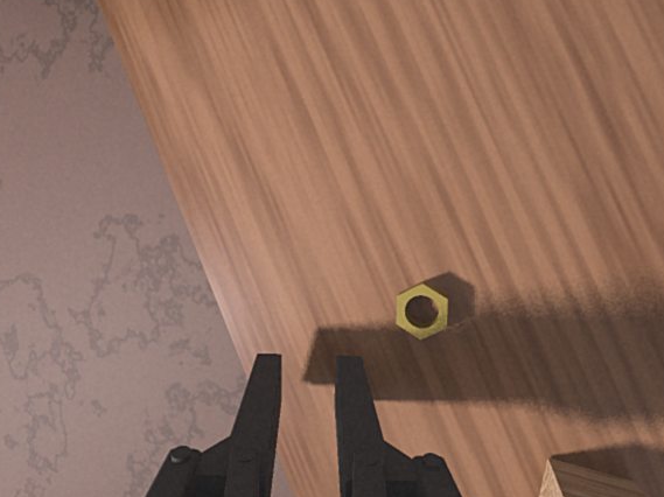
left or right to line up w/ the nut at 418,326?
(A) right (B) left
(A)
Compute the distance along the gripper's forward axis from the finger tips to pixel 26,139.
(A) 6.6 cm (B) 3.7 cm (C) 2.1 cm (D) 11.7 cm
(A)
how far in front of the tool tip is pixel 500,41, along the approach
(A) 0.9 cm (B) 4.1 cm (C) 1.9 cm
(C)
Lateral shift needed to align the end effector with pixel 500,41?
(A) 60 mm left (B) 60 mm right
(B)
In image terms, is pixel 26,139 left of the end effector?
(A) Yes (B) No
(A)
